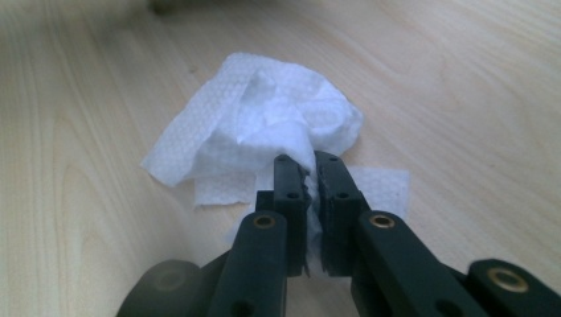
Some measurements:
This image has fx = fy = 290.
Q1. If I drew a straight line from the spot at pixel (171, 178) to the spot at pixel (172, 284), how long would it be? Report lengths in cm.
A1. 6.6 cm

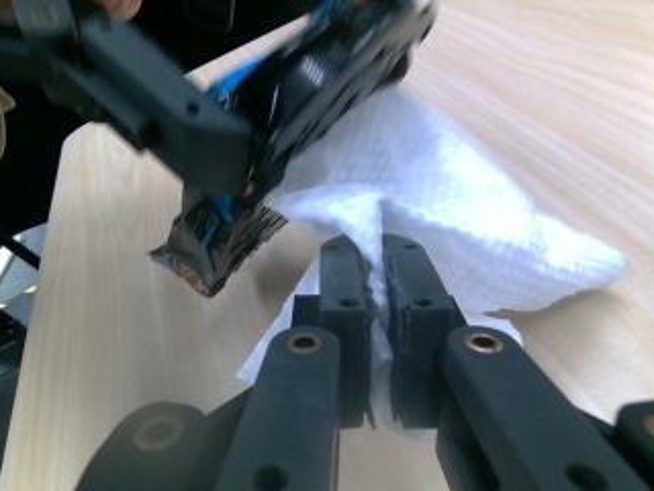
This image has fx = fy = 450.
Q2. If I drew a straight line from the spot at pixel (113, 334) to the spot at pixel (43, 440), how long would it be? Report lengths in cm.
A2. 5.6 cm

